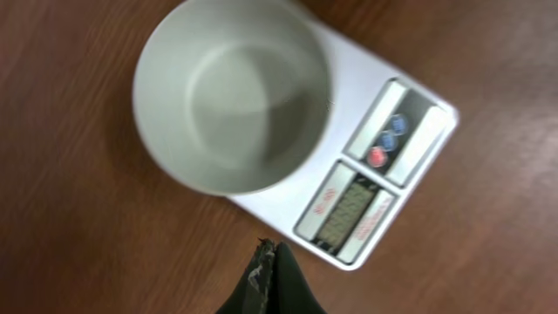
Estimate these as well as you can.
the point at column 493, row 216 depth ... 226 millimetres.
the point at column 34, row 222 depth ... 278 millimetres.
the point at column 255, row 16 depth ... 181 millimetres.
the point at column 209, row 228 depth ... 255 millimetres.
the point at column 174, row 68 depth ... 193 millimetres.
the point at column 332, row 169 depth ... 219 millimetres.
